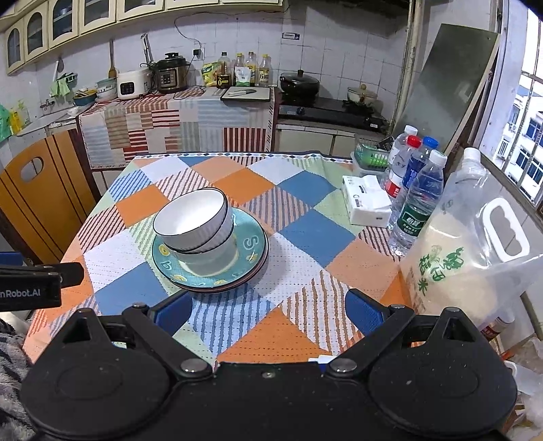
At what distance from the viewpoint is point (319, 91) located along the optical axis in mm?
1595

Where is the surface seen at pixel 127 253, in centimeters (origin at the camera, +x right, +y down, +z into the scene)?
(-28.7, 3.6, 45.9)

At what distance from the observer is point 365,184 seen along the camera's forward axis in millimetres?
577

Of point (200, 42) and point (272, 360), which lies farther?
point (200, 42)

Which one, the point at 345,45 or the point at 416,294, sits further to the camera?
the point at 345,45

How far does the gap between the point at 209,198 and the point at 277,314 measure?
20.8 cm

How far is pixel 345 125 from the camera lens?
1.421 m

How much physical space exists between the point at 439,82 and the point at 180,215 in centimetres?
113.0

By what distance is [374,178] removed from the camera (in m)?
0.588

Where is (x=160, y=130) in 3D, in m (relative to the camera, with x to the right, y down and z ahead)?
(-0.666, -0.653, 1.376)

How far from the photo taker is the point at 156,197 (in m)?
0.595

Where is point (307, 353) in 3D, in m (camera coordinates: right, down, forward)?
(0.058, 0.171, 0.337)

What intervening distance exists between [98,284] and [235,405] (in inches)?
18.83

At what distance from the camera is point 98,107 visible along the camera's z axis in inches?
51.27

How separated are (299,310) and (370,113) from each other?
1.534 meters

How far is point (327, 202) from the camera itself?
0.604 metres

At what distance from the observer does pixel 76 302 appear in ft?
1.190

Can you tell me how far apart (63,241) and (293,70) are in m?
1.684

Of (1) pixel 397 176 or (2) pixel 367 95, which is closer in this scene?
(1) pixel 397 176

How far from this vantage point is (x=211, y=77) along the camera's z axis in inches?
58.23

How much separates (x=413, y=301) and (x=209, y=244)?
1.105ft

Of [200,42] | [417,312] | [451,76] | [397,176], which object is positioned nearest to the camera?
[417,312]

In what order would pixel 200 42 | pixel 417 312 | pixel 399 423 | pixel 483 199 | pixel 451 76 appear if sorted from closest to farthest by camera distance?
pixel 399 423 < pixel 483 199 < pixel 417 312 < pixel 451 76 < pixel 200 42
